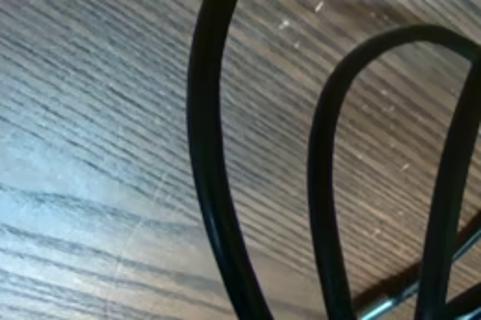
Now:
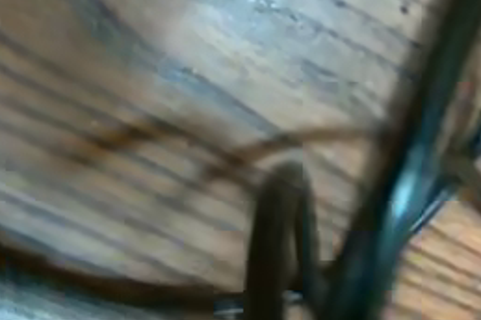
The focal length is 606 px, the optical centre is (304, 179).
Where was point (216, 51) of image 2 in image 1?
out of view
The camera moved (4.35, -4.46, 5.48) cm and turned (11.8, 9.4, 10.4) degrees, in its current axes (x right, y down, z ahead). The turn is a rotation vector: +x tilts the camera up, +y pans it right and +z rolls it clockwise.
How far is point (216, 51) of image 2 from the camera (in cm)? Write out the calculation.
Same point in image 1: out of view, so can't triangulate
Estimated depth ≈ 11.4 cm
